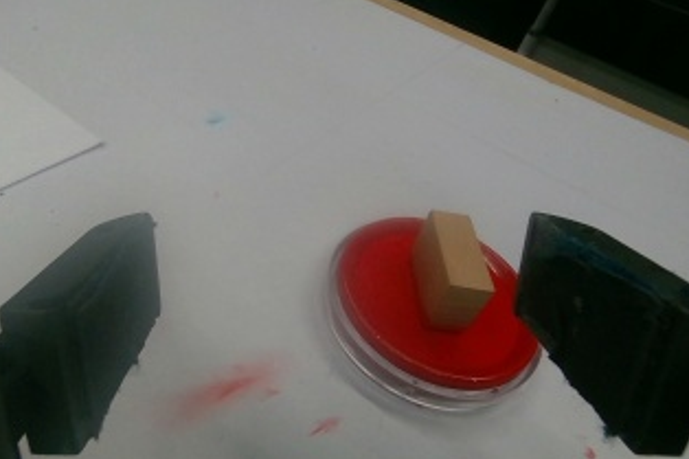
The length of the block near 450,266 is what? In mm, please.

40 mm

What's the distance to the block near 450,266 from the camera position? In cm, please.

15.0 cm

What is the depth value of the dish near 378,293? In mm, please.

168 mm

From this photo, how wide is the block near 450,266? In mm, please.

25 mm

